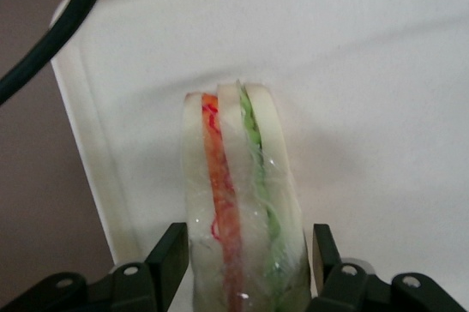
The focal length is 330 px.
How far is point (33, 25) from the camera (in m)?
0.20
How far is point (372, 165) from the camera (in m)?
0.19
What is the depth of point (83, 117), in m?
0.20
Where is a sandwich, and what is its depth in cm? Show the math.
Position in the image: (242, 211)
Edges: (186, 210), (298, 204)
Apparent span = √((298 - 186)² + (210 - 204)²) = 112 px
Real span ≈ 5.1 cm
Depth = focal length × real span / apparent span = 330 × 5.1 / 112 = 15.0 cm
